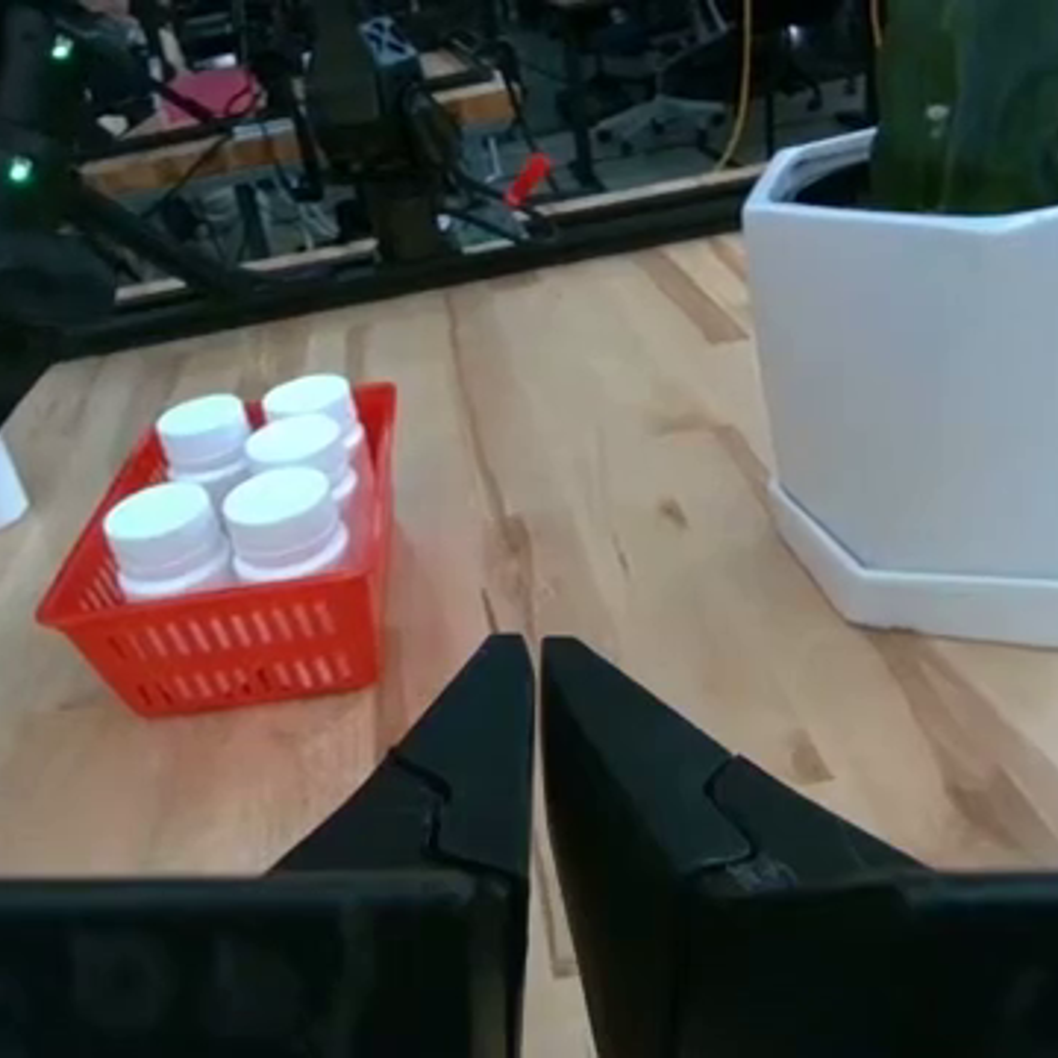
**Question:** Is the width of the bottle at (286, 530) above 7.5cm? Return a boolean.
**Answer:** false

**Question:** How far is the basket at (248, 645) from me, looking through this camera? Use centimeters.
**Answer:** It's about 31cm away.

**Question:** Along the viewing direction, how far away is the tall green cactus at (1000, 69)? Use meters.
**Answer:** I'd say 0.24m.

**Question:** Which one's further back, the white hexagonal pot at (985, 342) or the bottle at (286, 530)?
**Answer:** The bottle, by depth.

